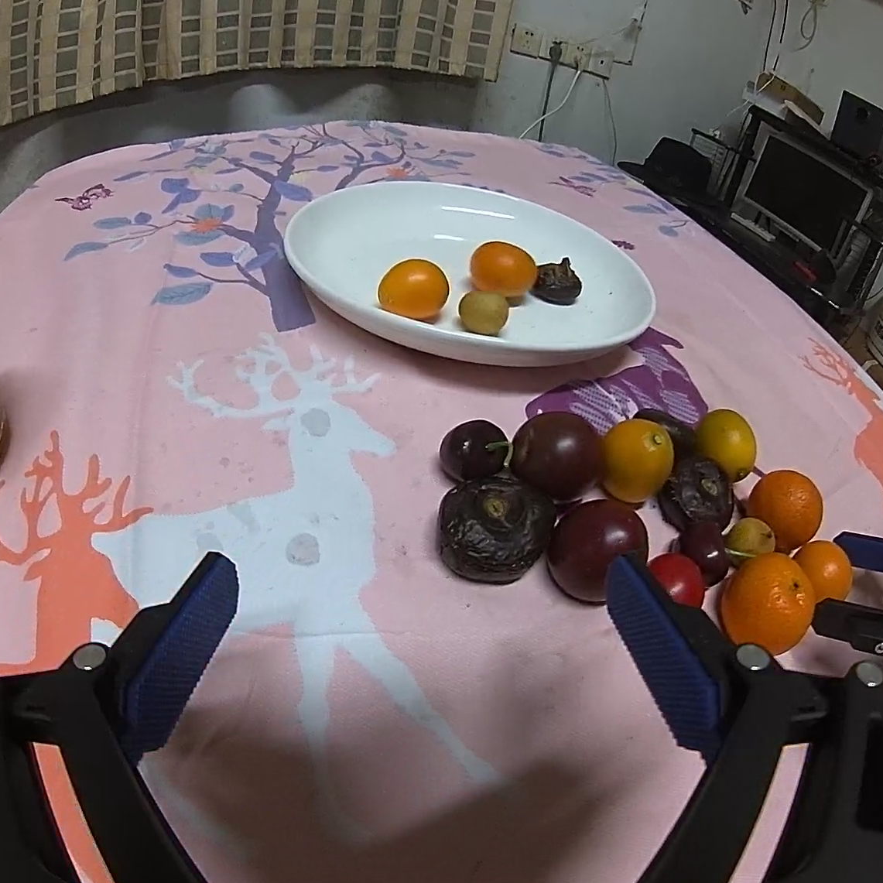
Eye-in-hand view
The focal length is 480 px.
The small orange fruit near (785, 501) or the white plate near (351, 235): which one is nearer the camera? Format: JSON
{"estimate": "small orange fruit"}
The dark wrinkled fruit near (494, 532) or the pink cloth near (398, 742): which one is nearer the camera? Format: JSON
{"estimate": "pink cloth"}
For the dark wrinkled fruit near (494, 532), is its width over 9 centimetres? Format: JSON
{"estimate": false}
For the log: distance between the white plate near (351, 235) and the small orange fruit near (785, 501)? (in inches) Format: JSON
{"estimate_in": 13.0}
